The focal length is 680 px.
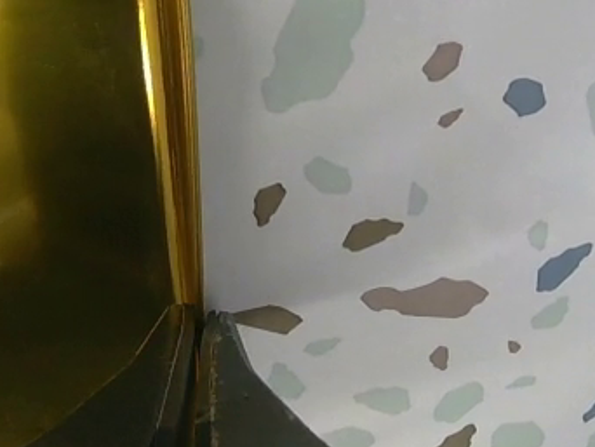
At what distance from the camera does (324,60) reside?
127 millimetres

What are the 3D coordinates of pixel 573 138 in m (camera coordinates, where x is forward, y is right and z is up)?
(0.149, 0.058, 0.018)

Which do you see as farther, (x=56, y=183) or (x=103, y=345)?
(x=103, y=345)

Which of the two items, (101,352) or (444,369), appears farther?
(444,369)

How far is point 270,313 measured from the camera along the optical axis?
6.19 inches

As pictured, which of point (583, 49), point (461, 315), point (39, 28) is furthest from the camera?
point (461, 315)

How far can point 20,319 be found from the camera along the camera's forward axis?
13.3 centimetres

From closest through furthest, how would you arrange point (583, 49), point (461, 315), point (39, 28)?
point (39, 28)
point (583, 49)
point (461, 315)

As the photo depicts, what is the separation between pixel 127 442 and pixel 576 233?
124 mm

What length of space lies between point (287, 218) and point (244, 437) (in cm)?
6.9

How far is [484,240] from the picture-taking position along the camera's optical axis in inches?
6.27

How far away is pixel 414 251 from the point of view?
0.513 ft

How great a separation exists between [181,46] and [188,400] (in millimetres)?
59

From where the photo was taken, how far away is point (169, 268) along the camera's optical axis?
13.5cm

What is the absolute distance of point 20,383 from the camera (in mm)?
142

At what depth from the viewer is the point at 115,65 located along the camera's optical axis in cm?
11.2

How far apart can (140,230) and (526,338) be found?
0.107 m

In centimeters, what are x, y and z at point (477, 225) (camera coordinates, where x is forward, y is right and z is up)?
(15.7, 4.0, 0.0)

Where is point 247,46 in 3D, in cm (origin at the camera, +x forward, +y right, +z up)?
(12.2, -0.9, 3.2)

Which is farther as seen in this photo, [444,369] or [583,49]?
[444,369]

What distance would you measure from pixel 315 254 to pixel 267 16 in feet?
0.178

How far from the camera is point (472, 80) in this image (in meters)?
0.136
